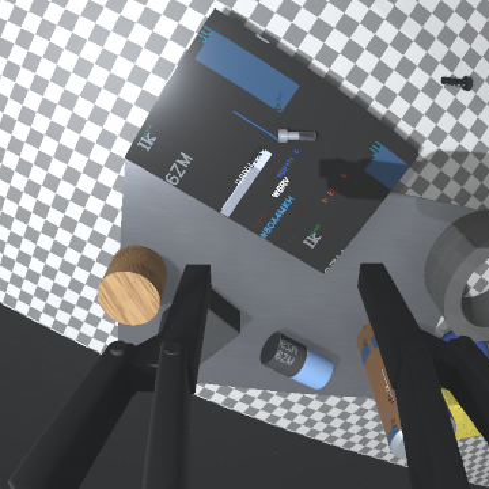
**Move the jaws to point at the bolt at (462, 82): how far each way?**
right 14.6 cm; up 5.7 cm

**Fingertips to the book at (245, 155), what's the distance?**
17.0 cm

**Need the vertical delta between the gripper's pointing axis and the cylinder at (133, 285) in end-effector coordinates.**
down 9.4 cm

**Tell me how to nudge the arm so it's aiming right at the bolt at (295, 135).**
right 1.6 cm; up 1.3 cm

